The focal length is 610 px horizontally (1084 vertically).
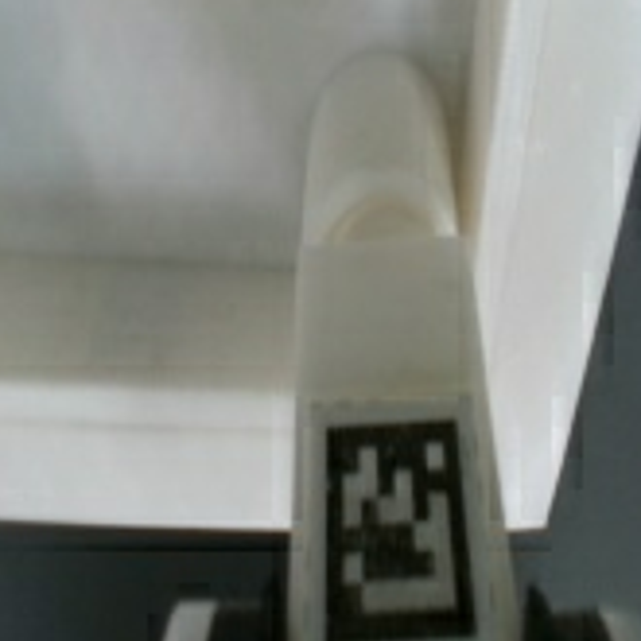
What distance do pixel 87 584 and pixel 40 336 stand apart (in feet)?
0.285

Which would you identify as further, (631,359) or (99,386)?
(631,359)

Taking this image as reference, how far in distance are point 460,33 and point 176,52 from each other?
0.062 metres

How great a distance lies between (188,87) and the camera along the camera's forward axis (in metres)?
0.141

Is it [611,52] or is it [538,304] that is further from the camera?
[538,304]

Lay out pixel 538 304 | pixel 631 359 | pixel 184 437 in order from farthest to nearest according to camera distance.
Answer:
pixel 631 359
pixel 184 437
pixel 538 304

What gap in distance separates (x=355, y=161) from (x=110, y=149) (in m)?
0.063

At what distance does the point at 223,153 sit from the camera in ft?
0.483

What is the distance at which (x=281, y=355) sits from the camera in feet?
0.480

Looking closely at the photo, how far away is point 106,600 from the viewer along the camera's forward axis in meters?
0.221

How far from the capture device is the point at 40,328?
15.0 cm

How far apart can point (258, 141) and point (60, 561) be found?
0.121 meters

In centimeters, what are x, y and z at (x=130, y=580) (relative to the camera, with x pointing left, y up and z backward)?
(6.5, -5.0, -21.7)

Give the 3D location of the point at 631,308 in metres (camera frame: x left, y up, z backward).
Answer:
(-0.085, 0.002, -0.161)

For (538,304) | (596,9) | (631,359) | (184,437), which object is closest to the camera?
(596,9)

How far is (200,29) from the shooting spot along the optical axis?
0.445 ft

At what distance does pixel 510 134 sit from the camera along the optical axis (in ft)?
0.370

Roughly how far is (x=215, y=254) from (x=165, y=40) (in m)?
0.033

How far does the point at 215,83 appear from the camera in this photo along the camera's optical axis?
0.461 ft

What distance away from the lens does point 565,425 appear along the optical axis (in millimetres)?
140

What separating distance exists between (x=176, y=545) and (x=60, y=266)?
0.236 feet

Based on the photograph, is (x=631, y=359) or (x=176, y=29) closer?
(x=176, y=29)

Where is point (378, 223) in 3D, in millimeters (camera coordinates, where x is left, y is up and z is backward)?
(-10, 9, -105)
